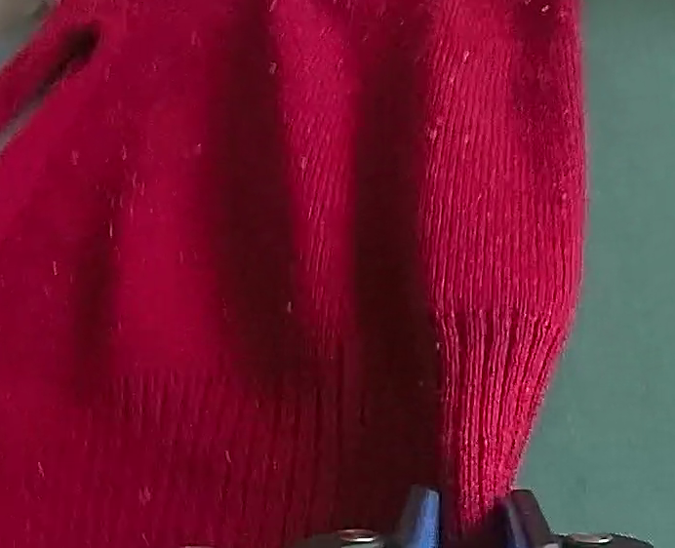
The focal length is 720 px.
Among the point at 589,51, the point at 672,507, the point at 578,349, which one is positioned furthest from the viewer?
the point at 589,51

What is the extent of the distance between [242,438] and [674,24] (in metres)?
0.230

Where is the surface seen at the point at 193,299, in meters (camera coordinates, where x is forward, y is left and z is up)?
(0.251, 0.050, -0.008)

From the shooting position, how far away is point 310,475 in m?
0.179

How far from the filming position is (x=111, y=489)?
203 millimetres

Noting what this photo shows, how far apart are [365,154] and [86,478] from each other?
0.462 feet

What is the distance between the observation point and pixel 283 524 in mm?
175

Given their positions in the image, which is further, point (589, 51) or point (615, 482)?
point (589, 51)

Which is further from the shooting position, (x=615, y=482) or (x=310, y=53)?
(x=310, y=53)

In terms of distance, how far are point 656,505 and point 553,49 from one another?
7.20 inches

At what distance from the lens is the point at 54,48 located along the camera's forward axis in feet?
1.506

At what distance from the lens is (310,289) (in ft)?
0.741

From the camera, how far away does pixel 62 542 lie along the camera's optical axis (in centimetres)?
19.9

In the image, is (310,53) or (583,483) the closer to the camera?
(583,483)

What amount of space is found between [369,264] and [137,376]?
86 millimetres

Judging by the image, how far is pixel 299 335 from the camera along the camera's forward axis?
220 mm

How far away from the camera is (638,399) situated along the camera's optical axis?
18.0cm

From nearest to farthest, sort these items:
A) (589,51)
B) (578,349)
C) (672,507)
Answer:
(672,507) → (578,349) → (589,51)

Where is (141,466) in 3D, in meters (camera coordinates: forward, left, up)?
(0.205, 0.058, -0.054)

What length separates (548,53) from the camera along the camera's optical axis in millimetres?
270

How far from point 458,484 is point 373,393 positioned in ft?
0.139

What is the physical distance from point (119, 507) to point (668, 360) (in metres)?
0.159

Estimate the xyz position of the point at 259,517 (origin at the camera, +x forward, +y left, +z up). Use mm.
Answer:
(178, 21, -60)
